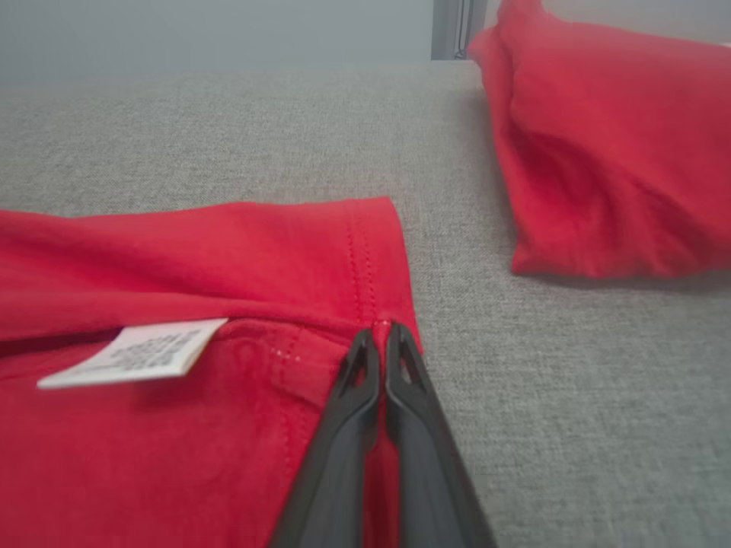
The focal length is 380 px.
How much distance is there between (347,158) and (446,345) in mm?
107

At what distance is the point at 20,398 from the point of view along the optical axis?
0.326ft

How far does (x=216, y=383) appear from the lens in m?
0.099

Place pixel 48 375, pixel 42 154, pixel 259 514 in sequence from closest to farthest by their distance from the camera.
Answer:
pixel 259 514
pixel 48 375
pixel 42 154

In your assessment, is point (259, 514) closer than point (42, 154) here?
Yes

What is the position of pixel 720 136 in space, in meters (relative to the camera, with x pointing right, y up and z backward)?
(0.099, 0.039, -0.102)

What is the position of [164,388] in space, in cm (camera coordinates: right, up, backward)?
(-5.4, -3.1, -9.9)

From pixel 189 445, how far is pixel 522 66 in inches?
6.30

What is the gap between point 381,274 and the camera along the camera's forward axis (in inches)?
4.75

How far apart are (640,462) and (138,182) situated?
0.680ft

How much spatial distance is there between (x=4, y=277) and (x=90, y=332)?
4.1 cm

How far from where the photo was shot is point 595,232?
0.111 metres

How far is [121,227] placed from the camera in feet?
0.435

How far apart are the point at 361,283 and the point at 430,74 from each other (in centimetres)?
18.6

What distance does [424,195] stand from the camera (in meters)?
0.156

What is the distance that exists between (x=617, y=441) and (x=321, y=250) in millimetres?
100

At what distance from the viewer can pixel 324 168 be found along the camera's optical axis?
174 millimetres

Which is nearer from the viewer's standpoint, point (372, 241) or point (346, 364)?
point (346, 364)

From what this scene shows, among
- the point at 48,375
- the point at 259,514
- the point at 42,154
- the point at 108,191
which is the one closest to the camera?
the point at 259,514

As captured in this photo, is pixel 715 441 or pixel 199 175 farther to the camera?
pixel 199 175

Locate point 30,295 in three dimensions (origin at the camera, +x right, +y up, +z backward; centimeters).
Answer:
(-10.1, -0.7, -11.3)

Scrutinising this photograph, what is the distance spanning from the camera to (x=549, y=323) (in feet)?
0.369

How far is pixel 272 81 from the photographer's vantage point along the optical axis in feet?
0.814
